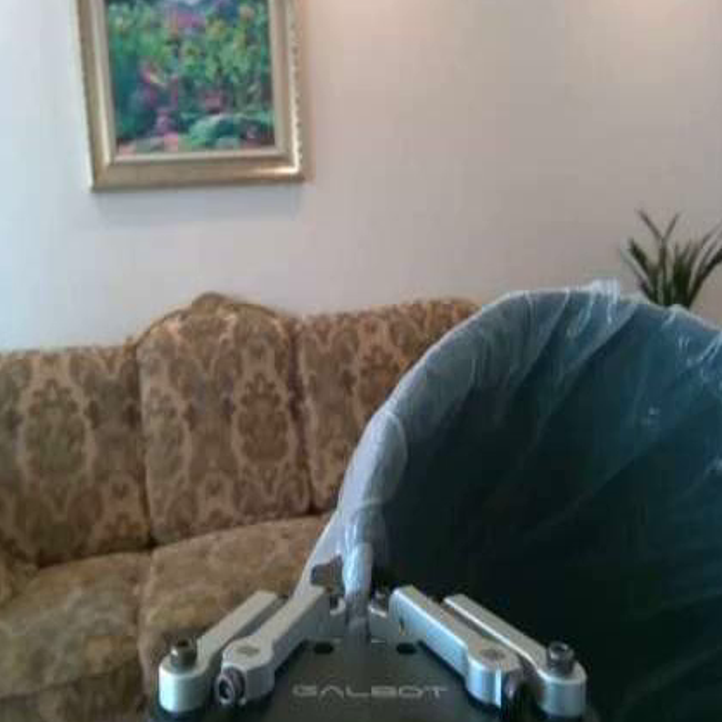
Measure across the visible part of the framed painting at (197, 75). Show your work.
True span ≈ 79.2 cm
Endpoints: (85, 82), (299, 70)
Span in pixels = √((299 − 85)² + (82 − 70)²) = 214 px
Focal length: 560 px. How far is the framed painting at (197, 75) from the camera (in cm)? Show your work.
Depth = focal length × true span ÷ span in pixels = 560 × 79.2 ÷ 214 = 207.3 cm
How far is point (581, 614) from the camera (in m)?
0.318
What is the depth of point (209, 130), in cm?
215.8
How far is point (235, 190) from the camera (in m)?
2.216
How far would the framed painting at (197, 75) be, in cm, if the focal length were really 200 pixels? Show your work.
Depth = focal length × true span ÷ span in pixels = 200 × 79.2 ÷ 214 = 74.0 cm
